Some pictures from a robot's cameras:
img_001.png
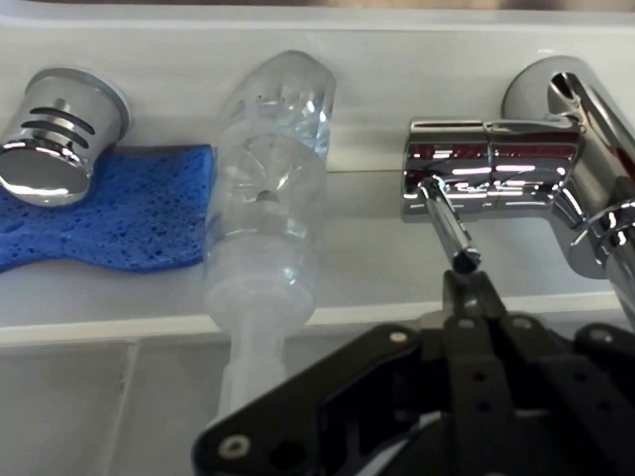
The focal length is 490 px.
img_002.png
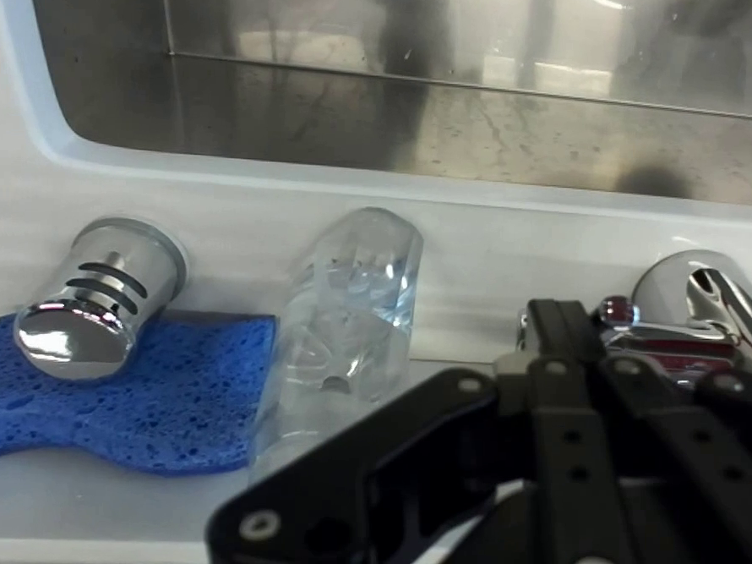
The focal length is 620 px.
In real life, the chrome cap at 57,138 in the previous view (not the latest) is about 69 mm long.
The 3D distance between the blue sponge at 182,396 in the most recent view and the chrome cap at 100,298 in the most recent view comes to 48 mm.
